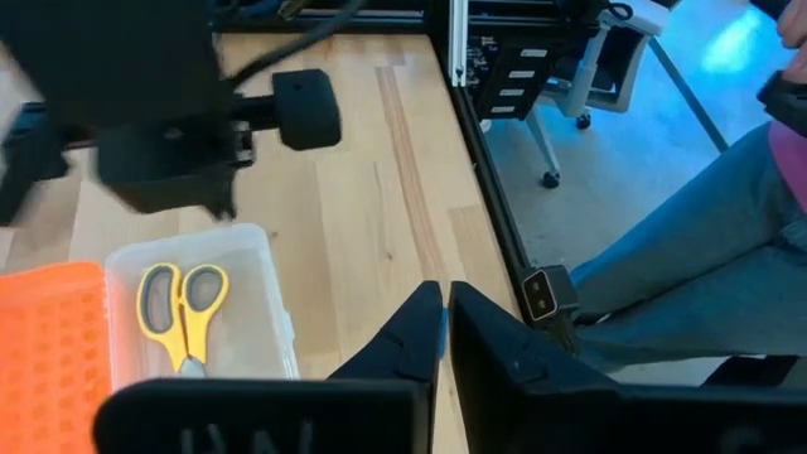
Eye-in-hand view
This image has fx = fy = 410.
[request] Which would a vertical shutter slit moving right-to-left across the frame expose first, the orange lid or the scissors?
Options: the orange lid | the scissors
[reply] the scissors
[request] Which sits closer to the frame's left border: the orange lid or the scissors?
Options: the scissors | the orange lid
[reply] the orange lid
